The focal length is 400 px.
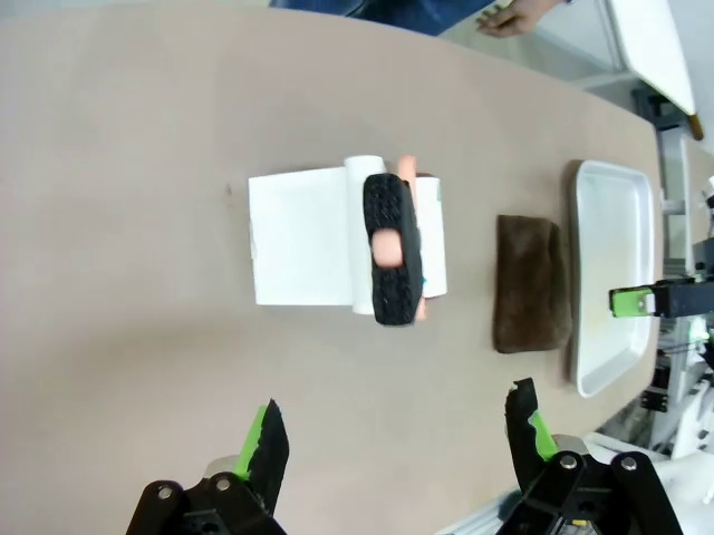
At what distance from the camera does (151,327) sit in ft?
0.926

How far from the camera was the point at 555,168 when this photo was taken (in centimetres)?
49.8

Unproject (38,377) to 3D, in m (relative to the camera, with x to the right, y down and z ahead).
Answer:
(-0.246, 0.080, 0.238)

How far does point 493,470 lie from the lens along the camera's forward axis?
483 mm

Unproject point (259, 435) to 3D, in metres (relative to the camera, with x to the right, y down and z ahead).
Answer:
(-0.028, 0.047, 0.108)

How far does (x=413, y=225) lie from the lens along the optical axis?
0.704 ft

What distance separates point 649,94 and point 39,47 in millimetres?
3621

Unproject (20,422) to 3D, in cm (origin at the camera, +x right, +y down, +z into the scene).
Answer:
(-27.0, 12.0, 22.8)

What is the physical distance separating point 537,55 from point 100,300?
1986mm

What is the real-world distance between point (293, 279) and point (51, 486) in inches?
11.15

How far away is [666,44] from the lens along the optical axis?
81.0 centimetres

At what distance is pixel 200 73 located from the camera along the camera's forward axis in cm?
28.2

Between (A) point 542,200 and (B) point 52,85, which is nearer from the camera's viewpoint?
(B) point 52,85

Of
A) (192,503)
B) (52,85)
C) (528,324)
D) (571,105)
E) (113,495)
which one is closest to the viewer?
(192,503)

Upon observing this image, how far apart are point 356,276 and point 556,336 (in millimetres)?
324

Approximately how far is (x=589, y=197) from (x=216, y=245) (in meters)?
0.532

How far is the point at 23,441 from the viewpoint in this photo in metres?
0.228

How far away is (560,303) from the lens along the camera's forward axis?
46.7 centimetres

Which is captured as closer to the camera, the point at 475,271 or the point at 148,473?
the point at 148,473

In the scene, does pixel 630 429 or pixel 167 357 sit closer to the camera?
pixel 167 357

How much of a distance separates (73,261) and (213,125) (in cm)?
15.2

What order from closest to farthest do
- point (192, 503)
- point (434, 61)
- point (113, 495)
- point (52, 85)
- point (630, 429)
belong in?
point (192, 503) → point (52, 85) → point (113, 495) → point (434, 61) → point (630, 429)

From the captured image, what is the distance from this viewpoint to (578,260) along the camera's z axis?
1.648 feet
